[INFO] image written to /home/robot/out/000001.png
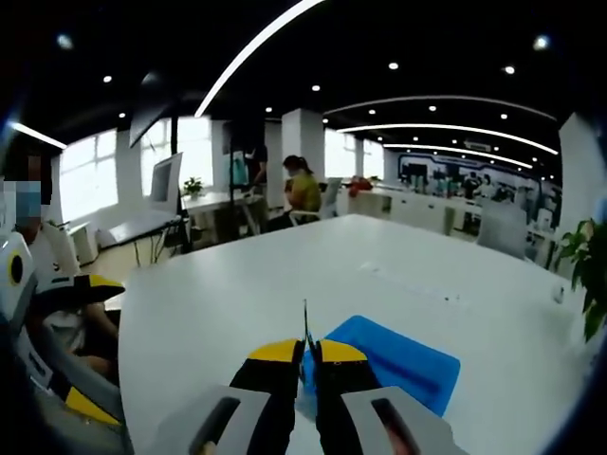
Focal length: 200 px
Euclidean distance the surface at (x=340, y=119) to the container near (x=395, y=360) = 18 ft
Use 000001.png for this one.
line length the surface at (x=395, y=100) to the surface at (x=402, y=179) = 8 ft
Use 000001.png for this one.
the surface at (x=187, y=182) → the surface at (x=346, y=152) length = 14 ft
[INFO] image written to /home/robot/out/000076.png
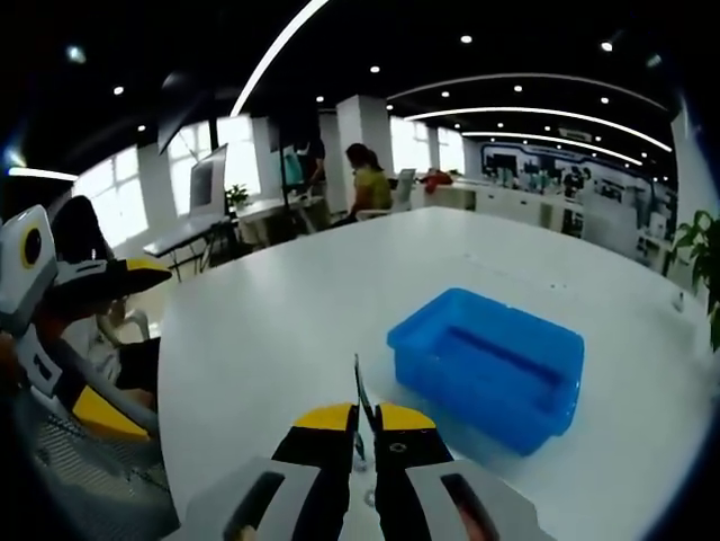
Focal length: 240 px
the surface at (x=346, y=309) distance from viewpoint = 1 ft
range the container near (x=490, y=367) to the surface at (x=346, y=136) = 15 ft
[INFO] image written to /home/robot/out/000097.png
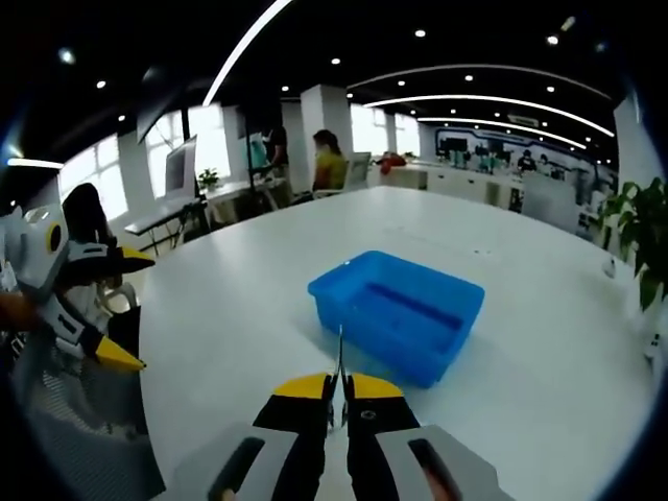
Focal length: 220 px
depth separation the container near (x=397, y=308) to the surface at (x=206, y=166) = 10 ft
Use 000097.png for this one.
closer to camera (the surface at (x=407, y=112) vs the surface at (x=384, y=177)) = the surface at (x=384, y=177)
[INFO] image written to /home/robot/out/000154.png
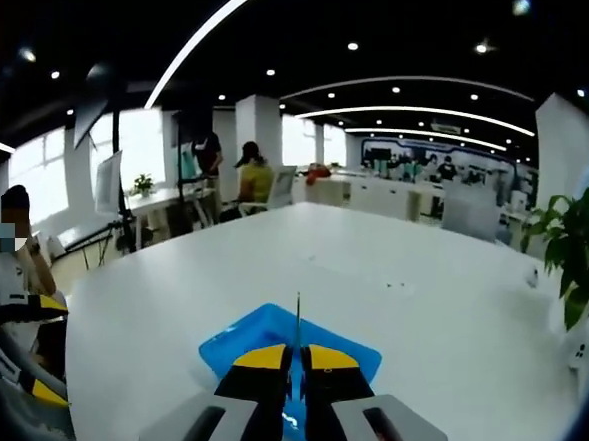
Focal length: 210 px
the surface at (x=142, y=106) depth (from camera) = 10 ft
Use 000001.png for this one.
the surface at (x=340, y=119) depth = 15 ft
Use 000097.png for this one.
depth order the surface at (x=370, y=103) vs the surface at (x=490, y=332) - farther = the surface at (x=370, y=103)
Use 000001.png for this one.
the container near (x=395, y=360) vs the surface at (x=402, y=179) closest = the container near (x=395, y=360)
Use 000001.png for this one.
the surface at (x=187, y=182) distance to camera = 9 ft
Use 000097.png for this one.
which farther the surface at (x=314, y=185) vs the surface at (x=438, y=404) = the surface at (x=314, y=185)
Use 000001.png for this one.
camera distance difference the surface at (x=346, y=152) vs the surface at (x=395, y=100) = 8 ft
